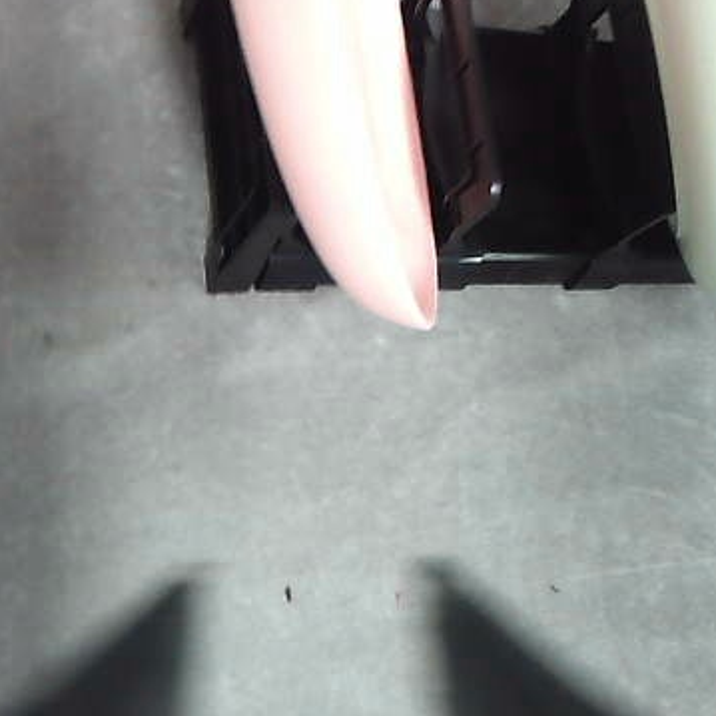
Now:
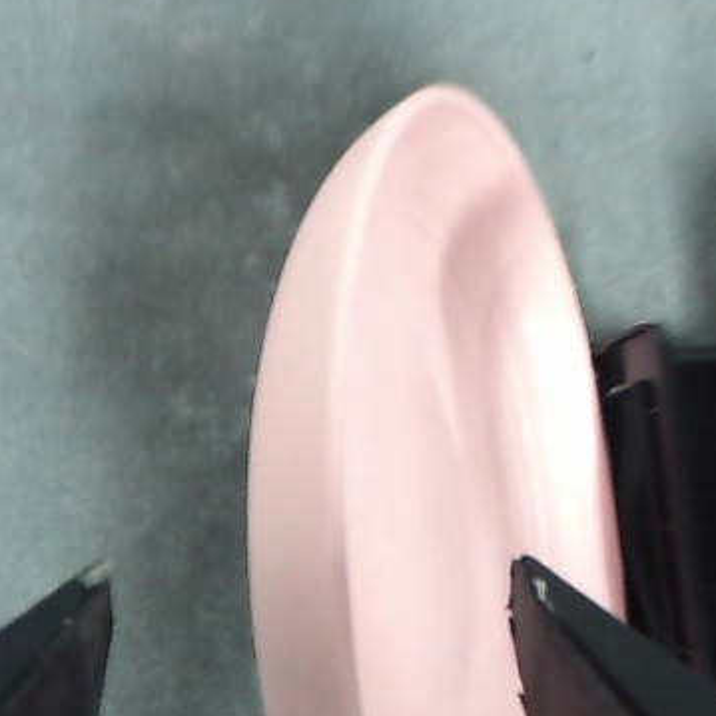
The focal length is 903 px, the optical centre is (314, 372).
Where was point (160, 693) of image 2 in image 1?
[61, 242]
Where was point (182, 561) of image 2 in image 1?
[76, 143]
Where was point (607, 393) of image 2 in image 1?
[415, 27]
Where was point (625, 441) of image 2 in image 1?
[428, 71]
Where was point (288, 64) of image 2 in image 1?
out of view
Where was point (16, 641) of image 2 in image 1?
on the gripper
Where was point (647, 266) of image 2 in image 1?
out of view
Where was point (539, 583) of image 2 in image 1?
on the gripper
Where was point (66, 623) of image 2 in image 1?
on the gripper
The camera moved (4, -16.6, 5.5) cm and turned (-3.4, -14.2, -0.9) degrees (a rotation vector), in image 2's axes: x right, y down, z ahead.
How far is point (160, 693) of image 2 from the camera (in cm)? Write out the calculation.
In image 1: (61, 242)
Lens distortion: small
With the camera's turn undone = (61, 242) rotated by (3.4, 14.2, 0.9) degrees = (292, 190)
Parallax in y = 190 - 693 = -503 px
Pixels from centre = 190 - 372 = -182 px
Depth = (focal length * move down - pixels from centre * move ahead) / parallax = (903 * (-16.6) - (-182) * 5.5) / (-503) = (-14989.8 - (-1001)) / (-503) = -13988.8 / (-503) = 27.8 cm
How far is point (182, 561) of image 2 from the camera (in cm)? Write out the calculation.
In image 1: (76, 143)
Lens distortion: small
With the camera's turn undone = (76, 143) rotated by (3.4, 14.2, 0.9) degrees = (307, 91)
Parallax in y = 91 - 561 = -470 px
Pixels from centre = 91 - 372 = -281 px
Depth = (focal length * move down - pixels from centre * move ahead) / parallax = (903 * (-16.6) - (-281) * 5.5) / (-470) = (-14989.8 - (-1545.5)) / (-470) = -13444.3 / (-470) = 28.6 cm
